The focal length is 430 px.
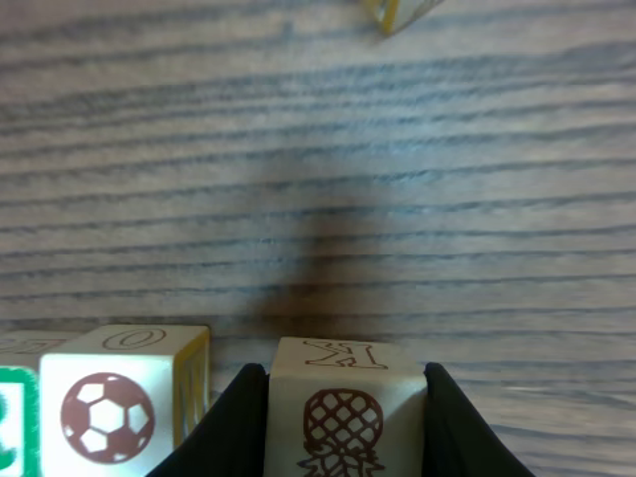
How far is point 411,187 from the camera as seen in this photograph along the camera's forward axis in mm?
123

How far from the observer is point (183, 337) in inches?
4.47

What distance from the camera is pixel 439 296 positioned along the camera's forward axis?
0.406ft

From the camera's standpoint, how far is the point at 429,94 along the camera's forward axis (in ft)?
0.398

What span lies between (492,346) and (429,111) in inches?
2.77

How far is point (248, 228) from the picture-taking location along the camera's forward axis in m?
0.125

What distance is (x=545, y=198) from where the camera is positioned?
0.122 m

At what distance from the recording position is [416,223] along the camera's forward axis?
12.3cm

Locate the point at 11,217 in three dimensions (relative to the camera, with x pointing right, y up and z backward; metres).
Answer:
(-0.089, 0.006, -0.127)

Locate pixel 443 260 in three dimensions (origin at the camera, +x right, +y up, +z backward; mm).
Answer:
(36, -6, -123)

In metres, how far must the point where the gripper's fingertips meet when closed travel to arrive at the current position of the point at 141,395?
0.042

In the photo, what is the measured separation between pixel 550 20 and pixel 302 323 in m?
0.112

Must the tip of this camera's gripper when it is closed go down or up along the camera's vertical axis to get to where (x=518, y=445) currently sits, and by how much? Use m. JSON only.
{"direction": "down", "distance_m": 0.028}

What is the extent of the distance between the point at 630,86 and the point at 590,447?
4.19 inches

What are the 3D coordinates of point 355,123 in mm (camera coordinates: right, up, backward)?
(11, 33, -123)

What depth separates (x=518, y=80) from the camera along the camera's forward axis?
0.120 metres

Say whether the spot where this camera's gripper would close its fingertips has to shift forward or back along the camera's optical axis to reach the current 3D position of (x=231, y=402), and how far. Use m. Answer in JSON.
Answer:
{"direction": "back", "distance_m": 0.020}

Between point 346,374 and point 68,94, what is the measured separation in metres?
0.111

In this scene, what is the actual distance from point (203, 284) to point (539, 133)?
106 millimetres

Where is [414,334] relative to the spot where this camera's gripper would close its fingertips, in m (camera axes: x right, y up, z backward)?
(0.026, 0.006, -0.029)

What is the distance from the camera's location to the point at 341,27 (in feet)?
0.399

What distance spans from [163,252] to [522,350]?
0.109m
